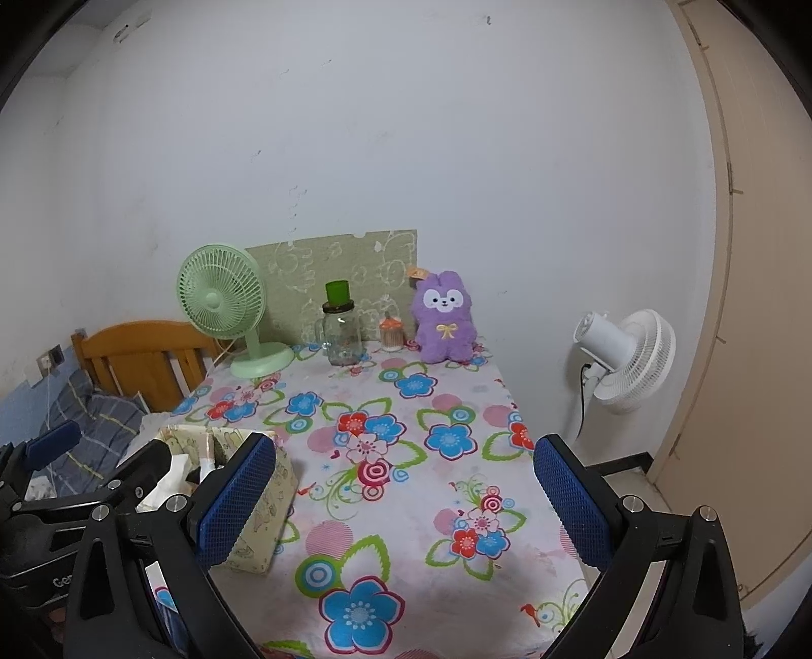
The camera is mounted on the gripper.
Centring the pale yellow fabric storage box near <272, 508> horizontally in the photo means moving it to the right.
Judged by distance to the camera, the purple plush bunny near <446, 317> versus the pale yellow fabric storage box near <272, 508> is farther.
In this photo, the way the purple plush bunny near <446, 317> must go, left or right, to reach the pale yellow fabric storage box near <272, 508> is left.
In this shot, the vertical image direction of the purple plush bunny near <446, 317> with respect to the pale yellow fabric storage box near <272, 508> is up.
